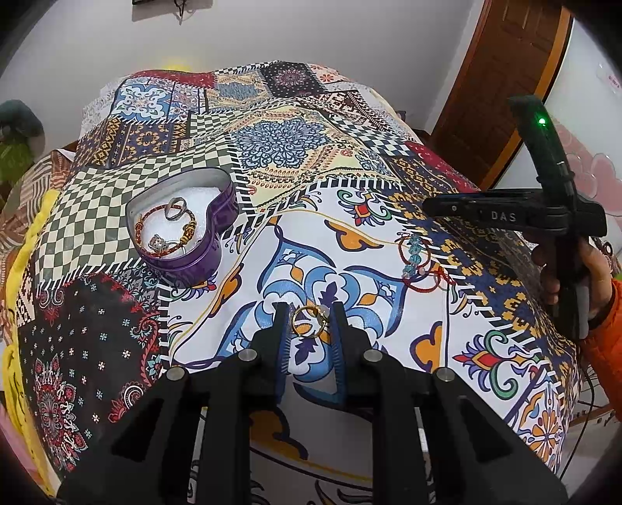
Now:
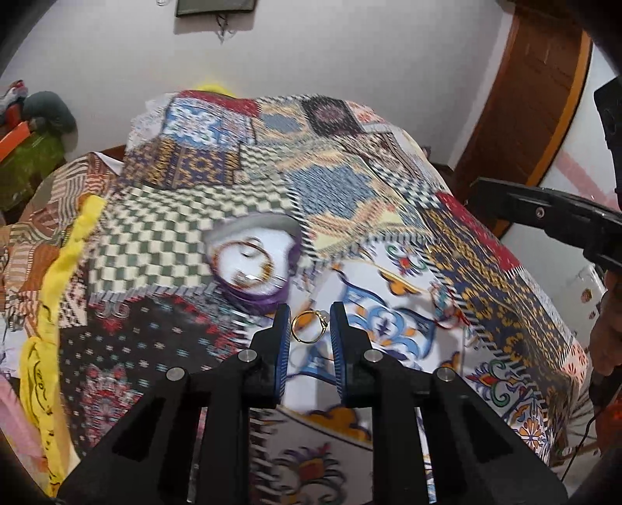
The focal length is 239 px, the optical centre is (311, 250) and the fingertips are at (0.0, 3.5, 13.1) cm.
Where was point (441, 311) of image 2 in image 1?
[413, 267]
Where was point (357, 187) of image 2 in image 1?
[308, 136]
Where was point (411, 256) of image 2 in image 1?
[371, 203]
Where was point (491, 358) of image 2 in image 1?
[487, 329]
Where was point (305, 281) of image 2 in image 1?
[237, 241]
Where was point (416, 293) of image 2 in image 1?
[377, 246]
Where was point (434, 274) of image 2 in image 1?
[401, 223]
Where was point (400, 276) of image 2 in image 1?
[355, 225]
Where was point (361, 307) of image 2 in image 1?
[299, 269]
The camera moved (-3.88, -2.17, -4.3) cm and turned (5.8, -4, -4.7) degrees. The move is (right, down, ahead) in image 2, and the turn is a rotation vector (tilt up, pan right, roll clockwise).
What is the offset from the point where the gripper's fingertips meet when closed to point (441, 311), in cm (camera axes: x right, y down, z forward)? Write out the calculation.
Same point in image 1: (413, 267)
Lens distortion: too large to triangulate
Estimated depth ≈ 18.4 cm
Right of the camera ≈ 11.5 cm
Down from the camera ≈ 5.4 cm
From the fingertips = (right, down, depth) - fingertips = (11.5, 5.4, 18.4) - (0.0, 3.5, 13.1) = (11.5, 1.9, 5.3) cm
Would closing now pinch that exact spot? no
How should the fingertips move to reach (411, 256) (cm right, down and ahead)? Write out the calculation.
Same point in image 1: (371, 203)
Lens distortion: too large to triangulate
Estimated depth ≈ 23.5 cm
Right of the camera ≈ 10.5 cm
Down from the camera ≈ 0.7 cm
From the fingertips = (right, down, depth) - fingertips = (10.5, 0.7, 23.5) - (0.0, 3.5, 13.1) = (10.5, -2.8, 10.4) cm
Would closing now pinch that exact spot? no
